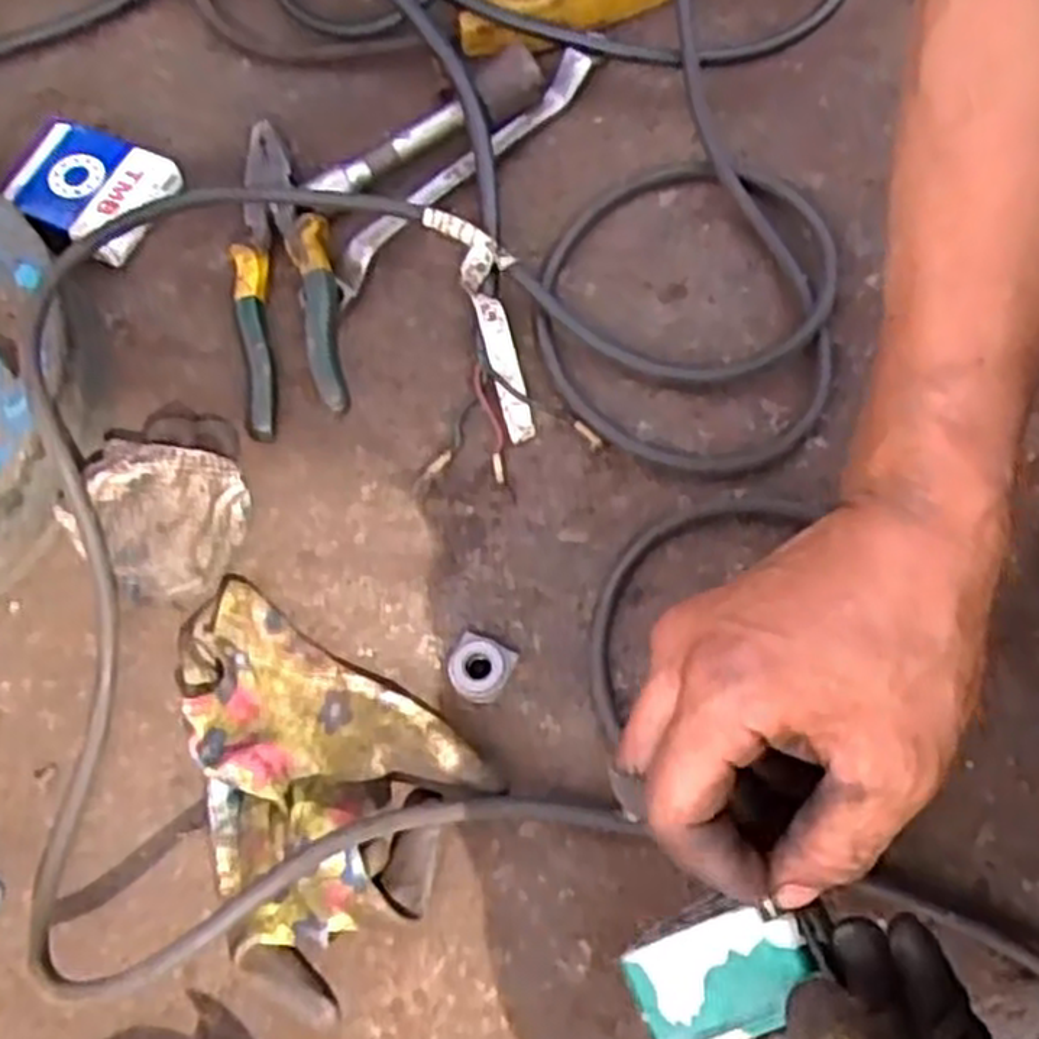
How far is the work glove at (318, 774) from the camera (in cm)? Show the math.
Edge pixels: (174, 678), (437, 861)
Physical span ~ 13.9 cm
Span in pixels = sqrt((437 - 174)**2 + (861 - 678)**2) = 320 px
Focal length ~ 1080 px
Depth = focal length * physical span / span in pixels = 1080 * 13.9 / 320 = 46.9 cm
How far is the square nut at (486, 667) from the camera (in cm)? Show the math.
Edge pixels: (495, 639), (460, 696)
Physical span ~ 3.0 cm
Span in pixels = sqrt((495 - 460)**2 + (696 - 639)**2) = 67 px
Depth = focal length * physical span / span in pixels = 1080 * 3.0 / 67 = 48.4 cm
